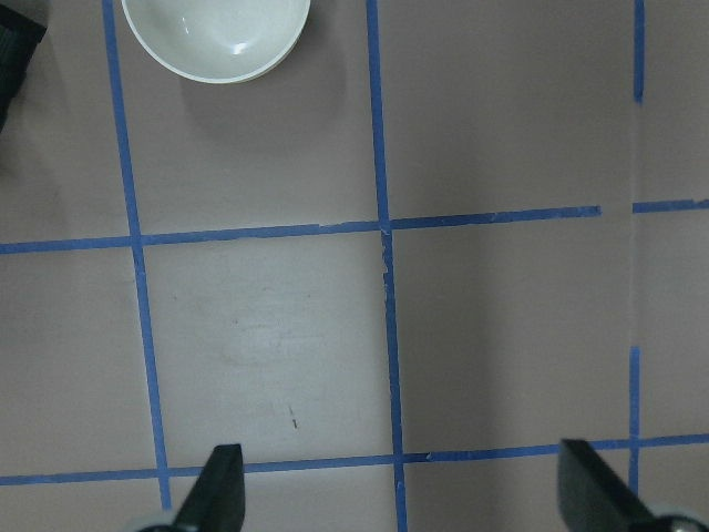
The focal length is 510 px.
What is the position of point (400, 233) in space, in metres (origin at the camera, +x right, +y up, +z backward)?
(0.041, 0.033, -0.494)

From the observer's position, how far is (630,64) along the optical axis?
0.472 m

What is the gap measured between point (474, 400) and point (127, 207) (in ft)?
1.272

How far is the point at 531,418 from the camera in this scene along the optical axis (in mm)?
518

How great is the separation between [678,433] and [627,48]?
0.382 meters

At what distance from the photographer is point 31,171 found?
19.12 inches

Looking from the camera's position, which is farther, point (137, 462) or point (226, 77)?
point (137, 462)

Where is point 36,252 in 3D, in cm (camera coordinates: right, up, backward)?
(-31.1, 1.5, -49.6)

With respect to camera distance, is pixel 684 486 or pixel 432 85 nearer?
pixel 432 85

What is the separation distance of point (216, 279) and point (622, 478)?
0.458 meters

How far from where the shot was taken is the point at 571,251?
495mm

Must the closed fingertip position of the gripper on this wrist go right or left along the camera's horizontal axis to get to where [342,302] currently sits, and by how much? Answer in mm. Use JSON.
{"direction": "left", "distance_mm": 27}

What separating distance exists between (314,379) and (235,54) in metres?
0.317

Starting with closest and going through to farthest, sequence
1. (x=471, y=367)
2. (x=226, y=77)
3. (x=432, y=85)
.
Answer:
(x=226, y=77) < (x=432, y=85) < (x=471, y=367)

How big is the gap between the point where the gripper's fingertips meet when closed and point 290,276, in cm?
35.1

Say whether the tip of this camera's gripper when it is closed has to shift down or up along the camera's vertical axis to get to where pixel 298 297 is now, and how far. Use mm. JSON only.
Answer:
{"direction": "up", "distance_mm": 29}

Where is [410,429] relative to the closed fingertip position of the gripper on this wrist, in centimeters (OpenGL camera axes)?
(4.1, -10.6, -36.0)

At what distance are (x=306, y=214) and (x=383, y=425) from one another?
0.737ft

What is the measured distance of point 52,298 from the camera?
1.645 ft

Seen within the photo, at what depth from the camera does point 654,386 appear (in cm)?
51.4

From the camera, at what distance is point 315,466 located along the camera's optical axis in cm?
52.5

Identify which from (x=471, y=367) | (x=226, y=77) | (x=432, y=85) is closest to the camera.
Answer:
(x=226, y=77)

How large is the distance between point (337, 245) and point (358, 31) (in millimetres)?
197

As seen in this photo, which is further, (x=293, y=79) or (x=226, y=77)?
(x=293, y=79)

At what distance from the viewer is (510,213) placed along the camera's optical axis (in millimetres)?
490

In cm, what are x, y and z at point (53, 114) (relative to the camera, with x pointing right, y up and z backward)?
(-28.4, 14.3, -47.9)

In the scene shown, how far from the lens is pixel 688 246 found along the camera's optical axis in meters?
0.494
